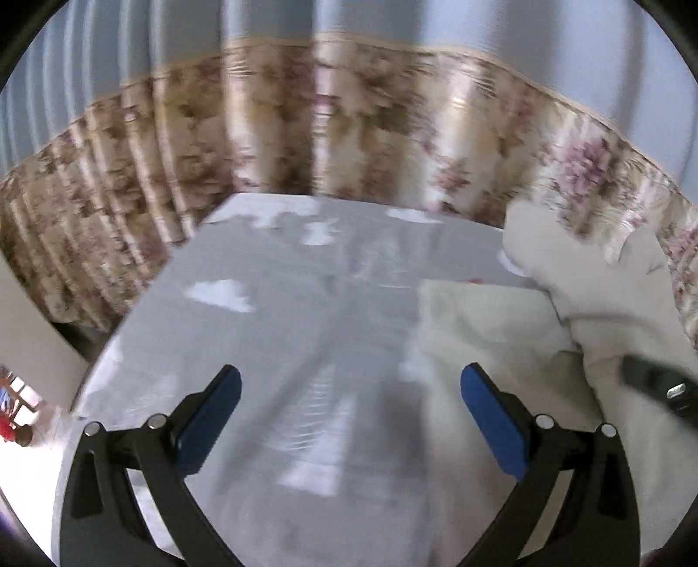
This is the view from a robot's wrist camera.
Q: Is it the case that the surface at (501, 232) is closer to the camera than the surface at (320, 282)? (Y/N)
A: N
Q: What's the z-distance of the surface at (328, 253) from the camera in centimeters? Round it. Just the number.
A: 30
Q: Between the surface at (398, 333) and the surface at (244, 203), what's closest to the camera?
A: surface at (398, 333)
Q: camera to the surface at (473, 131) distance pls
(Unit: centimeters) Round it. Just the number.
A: 28
